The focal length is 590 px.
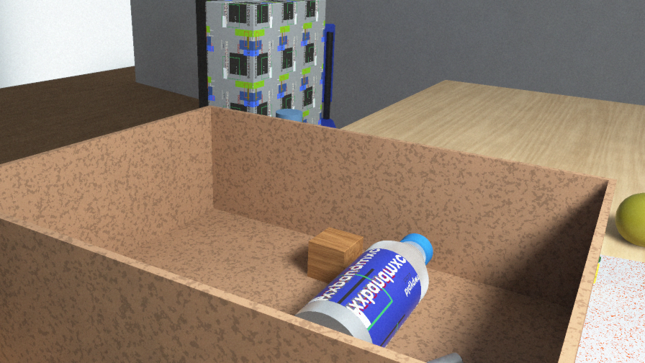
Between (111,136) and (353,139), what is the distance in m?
0.217

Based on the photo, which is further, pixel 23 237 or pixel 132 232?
pixel 132 232

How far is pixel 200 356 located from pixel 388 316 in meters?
0.144

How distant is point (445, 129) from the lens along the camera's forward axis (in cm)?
104.8

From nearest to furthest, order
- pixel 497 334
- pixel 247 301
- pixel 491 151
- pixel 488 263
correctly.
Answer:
pixel 247 301, pixel 497 334, pixel 488 263, pixel 491 151

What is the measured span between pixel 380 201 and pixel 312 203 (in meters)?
0.077

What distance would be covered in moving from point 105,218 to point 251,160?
16.1cm

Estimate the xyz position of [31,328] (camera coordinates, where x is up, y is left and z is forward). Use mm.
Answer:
(-91, 181, 366)

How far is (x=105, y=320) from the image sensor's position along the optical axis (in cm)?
32.5

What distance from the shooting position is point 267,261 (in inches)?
21.86

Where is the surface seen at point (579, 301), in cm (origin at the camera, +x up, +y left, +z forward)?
(-5.8, -12.4, 28.5)

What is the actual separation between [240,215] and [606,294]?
371 mm

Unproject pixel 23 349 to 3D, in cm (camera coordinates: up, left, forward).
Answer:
(-10.8, 19.2, 37.8)

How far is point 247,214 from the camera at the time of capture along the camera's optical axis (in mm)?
645

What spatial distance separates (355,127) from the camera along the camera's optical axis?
40.67 inches

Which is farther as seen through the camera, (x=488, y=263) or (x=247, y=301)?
(x=488, y=263)

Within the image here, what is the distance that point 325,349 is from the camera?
253 millimetres

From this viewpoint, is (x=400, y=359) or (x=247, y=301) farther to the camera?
(x=247, y=301)

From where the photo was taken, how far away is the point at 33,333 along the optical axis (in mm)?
367

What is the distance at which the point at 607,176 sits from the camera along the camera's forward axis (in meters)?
0.841

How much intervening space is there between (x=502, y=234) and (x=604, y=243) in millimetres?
189

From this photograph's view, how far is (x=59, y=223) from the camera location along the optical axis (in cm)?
48.4

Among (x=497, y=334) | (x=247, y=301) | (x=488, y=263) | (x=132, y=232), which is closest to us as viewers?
(x=247, y=301)
